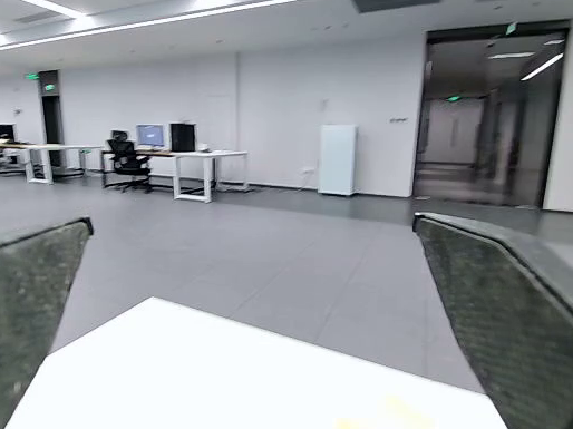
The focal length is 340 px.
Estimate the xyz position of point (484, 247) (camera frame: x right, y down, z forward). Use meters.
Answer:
(0.040, 0.007, 0.070)

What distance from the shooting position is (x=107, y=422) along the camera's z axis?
32.8cm

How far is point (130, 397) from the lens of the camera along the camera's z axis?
36.3cm

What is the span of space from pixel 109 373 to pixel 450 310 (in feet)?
1.419

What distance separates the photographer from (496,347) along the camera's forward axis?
0.068m

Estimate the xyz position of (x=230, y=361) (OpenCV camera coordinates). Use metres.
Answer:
(-0.072, 0.187, 0.427)

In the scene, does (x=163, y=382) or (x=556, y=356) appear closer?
(x=556, y=356)

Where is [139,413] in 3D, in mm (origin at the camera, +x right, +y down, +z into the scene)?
(-150, 205, 342)

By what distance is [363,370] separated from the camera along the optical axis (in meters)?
0.423

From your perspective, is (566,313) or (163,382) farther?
(163,382)

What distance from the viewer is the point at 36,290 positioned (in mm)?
70

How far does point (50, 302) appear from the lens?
7.5 centimetres

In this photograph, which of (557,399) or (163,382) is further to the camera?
(163,382)

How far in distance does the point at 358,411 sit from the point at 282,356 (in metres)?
0.120

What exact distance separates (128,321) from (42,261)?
49.6 cm

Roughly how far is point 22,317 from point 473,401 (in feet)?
1.454

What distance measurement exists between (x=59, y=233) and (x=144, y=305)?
53.1 centimetres

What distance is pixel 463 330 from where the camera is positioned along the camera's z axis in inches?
3.08

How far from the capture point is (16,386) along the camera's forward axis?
0.062m

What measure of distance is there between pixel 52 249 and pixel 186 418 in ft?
1.094

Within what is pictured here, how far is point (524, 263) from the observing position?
6.2cm
